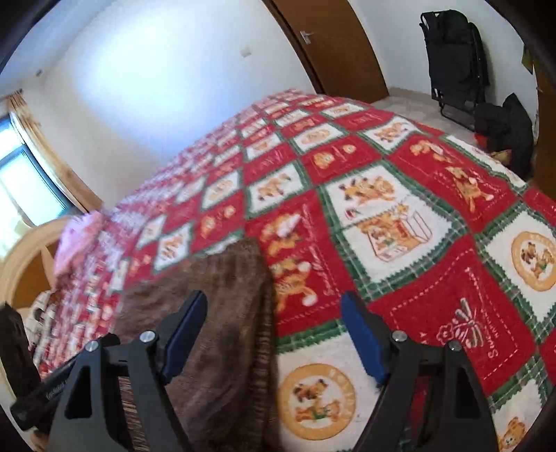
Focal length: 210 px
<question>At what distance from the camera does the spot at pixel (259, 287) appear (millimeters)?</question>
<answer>~157 mm.</answer>
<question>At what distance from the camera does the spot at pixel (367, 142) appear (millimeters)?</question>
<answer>~244 mm.</answer>
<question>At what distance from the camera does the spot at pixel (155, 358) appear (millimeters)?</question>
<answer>~62 mm.</answer>
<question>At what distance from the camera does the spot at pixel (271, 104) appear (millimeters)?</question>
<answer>~659 mm.</answer>
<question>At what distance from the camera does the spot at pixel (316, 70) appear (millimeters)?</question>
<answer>~1447 mm.</answer>
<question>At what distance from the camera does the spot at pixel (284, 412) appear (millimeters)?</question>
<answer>~99 mm.</answer>
